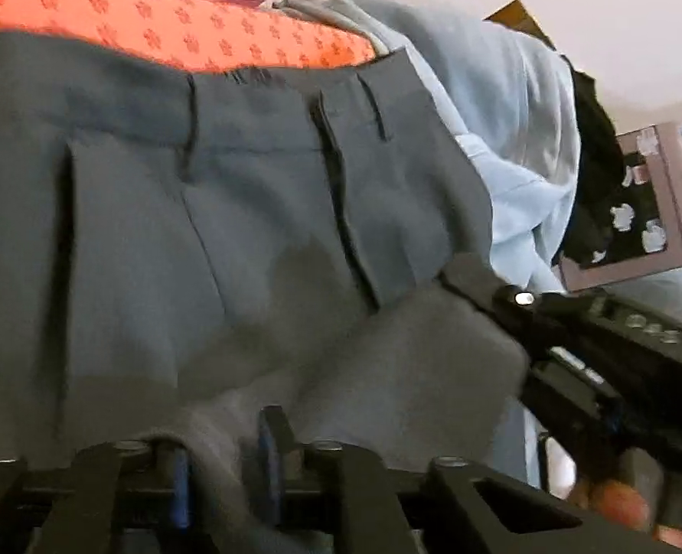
What is the distance between the camera and the grey trousers located at 206,226? Answer: It's 0.22 metres away.
Report the depth value at the surface at 428,112. Answer: The depth is 0.41 metres.
In the actual world, the grey trousers located at 206,226 is how far from the surface at 609,157? Answer: About 0.55 metres, straight-line.
Please give distance of the surface at 533,193 from the surface at 428,112. Answer: About 0.17 metres, straight-line.
How far is the surface at 400,218 to the surface at 66,324? Answer: Best guess: 0.26 metres.
